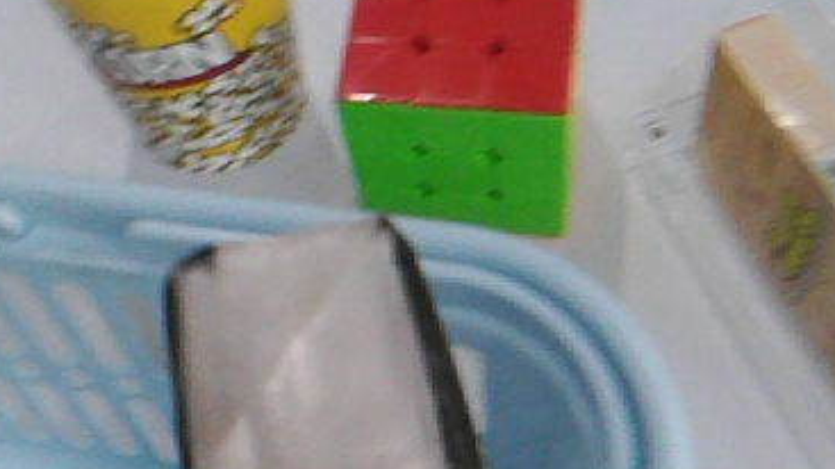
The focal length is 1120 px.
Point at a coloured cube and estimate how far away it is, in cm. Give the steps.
Pixel: (458, 83)
Opposite edges: (342, 77), (574, 87)
Apparent size = √((574 − 342)² + (87 − 77)²) = 232 px
Real size ≈ 8.6 cm
Depth = focal length × real size ÷ apparent size = 1120 × 8.6 ÷ 232 = 41.5 cm
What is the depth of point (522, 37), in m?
0.423
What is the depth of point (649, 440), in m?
0.248
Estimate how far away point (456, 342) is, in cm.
29.7
